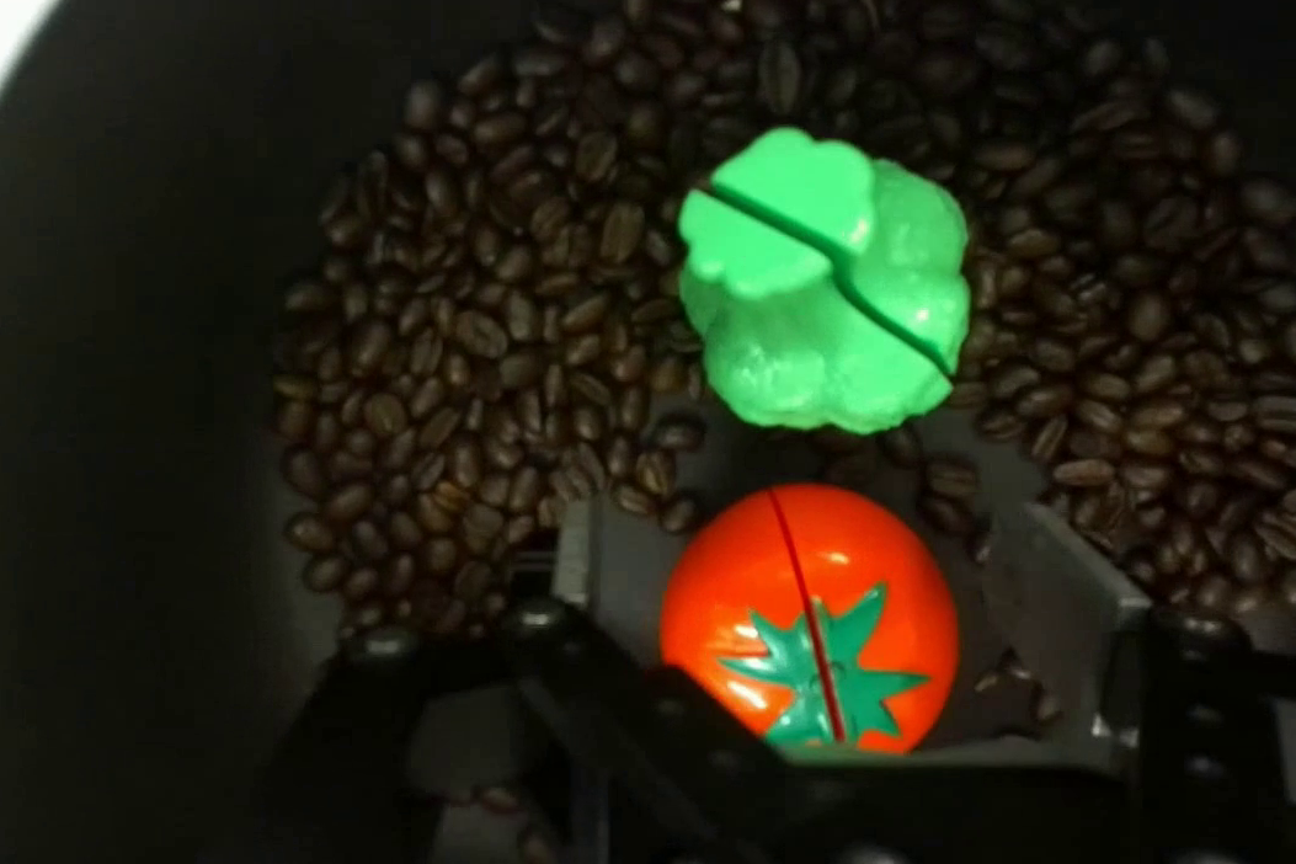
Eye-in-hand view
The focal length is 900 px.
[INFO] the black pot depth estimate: 151 mm
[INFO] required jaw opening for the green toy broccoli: 52 mm
